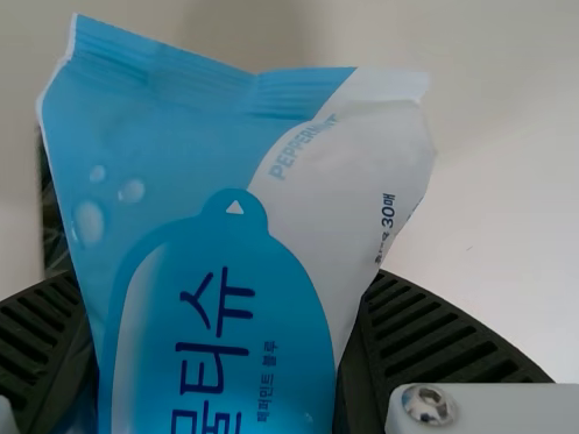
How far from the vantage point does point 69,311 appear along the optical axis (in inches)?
3.70

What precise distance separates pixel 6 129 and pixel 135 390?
0.092 metres

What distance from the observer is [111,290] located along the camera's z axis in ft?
0.273

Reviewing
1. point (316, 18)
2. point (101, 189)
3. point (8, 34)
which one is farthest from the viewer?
point (316, 18)

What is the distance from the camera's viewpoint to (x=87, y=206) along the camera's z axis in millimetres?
83

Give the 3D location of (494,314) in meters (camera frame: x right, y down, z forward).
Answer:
(0.090, 0.043, 0.205)

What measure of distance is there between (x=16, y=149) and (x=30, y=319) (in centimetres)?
6.7

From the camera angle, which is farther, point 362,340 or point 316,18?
point 316,18

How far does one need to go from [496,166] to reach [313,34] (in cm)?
8.8

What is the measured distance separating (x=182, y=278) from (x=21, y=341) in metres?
0.033

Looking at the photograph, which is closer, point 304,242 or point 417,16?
point 304,242

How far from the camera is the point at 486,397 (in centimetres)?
6.8

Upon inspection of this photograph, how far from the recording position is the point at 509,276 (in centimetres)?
20.0

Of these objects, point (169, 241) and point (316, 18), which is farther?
point (316, 18)

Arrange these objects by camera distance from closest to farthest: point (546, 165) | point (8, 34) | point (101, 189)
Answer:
point (101, 189) → point (8, 34) → point (546, 165)

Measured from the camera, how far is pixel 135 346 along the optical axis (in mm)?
83

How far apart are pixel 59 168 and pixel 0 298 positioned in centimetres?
8.9

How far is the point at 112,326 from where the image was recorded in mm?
83

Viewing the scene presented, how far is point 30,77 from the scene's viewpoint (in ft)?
0.415

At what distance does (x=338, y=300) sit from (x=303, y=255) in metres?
0.012

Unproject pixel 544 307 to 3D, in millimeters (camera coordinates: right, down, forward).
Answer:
(115, 41, 212)

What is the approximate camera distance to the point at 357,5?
0.479 feet

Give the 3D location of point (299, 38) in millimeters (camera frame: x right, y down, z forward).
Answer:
(3, -56, 144)
